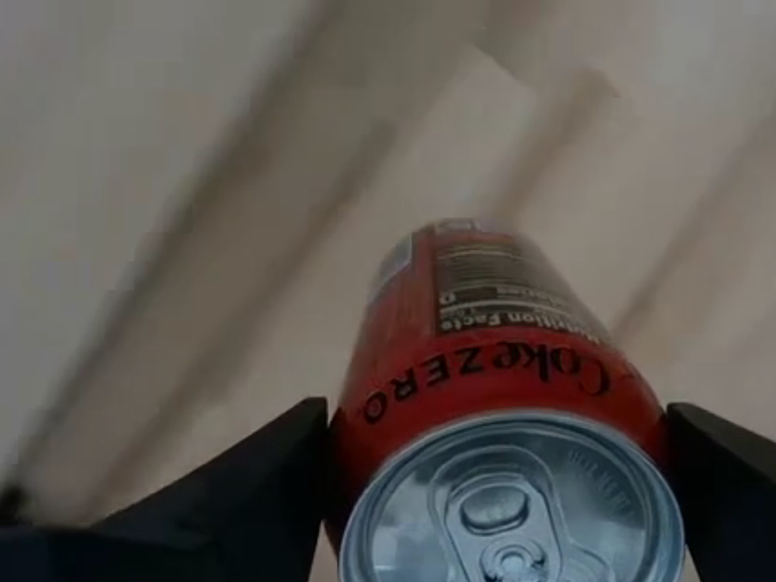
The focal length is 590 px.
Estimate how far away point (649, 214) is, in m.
0.29
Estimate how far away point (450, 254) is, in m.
0.13
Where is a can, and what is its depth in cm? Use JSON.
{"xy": [503, 524], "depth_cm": 8.6}
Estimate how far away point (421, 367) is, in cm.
8.9
